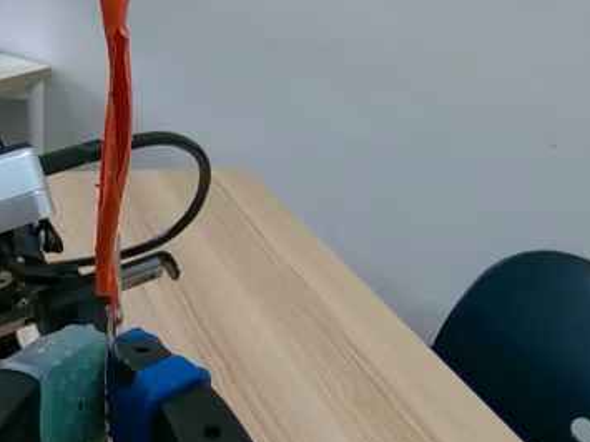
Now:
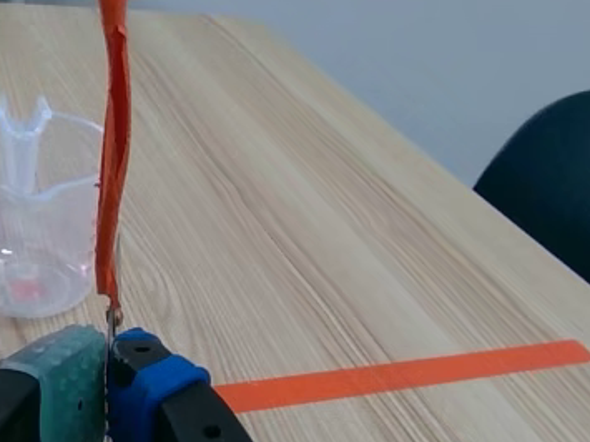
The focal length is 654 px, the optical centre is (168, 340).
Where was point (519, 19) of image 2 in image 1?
[480, 163]
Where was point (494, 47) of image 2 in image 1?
[461, 186]
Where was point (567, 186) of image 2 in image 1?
[516, 337]
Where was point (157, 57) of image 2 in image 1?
[160, 224]
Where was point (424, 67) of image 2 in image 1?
[401, 200]
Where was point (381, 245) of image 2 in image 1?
[346, 415]
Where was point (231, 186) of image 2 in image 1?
[221, 363]
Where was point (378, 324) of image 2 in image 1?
out of view
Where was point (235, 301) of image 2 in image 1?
out of view
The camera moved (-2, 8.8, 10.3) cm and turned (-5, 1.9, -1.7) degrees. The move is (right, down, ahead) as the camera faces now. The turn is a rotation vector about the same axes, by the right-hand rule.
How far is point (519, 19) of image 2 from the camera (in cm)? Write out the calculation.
Same point in image 1: (480, 163)
Lens distortion: too large to triangulate
Depth by eye ≈ 82.7 cm
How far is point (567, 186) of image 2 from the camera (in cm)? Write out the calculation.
Same point in image 1: (516, 337)
Lens distortion: too large to triangulate
Depth by eye ≈ 59.3 cm
